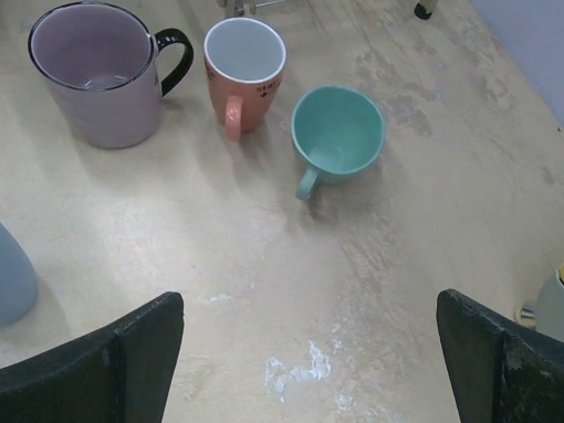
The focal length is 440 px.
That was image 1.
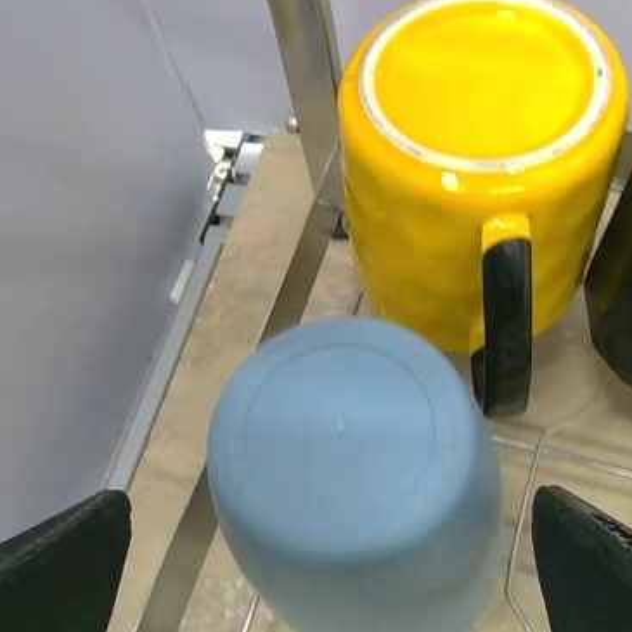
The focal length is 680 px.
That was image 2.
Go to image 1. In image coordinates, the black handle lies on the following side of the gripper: left.
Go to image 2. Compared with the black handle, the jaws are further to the left in the image.
